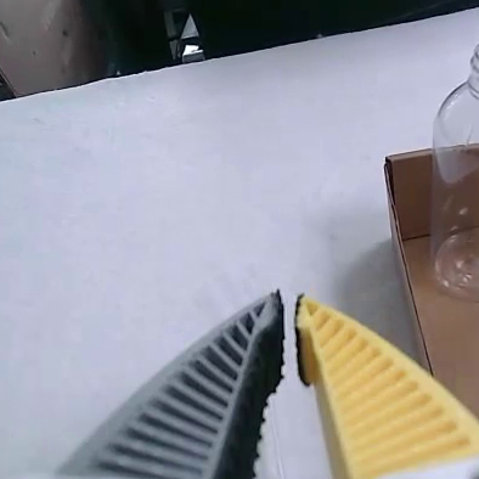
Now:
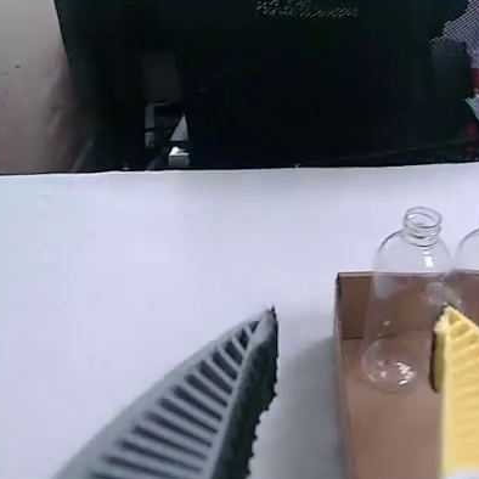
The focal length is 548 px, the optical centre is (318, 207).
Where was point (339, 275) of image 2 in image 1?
[389, 159]
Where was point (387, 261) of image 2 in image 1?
[453, 130]
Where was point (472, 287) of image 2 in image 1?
out of view
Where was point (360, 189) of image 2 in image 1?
[403, 50]
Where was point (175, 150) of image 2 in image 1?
[190, 48]
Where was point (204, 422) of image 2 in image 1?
on the gripper
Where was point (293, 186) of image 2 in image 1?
[320, 62]
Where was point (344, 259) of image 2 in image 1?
[394, 140]
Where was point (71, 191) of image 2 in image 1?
[64, 111]
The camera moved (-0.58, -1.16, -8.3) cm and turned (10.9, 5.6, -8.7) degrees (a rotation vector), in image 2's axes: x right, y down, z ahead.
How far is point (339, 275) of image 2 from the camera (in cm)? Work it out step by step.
Match in image 1: (389, 159)
Lens distortion: small
Without the rotation = (389, 159) rotated by (-10.9, -5.6, 8.7) degrees = (334, 270)
Shift in x = 334 − 339 = -5 px, too small to triangulate
Estimated depth ≈ 32.1 cm
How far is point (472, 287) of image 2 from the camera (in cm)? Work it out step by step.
Match in image 1: out of view, so can't triangulate
Estimated depth ≈ 29.3 cm
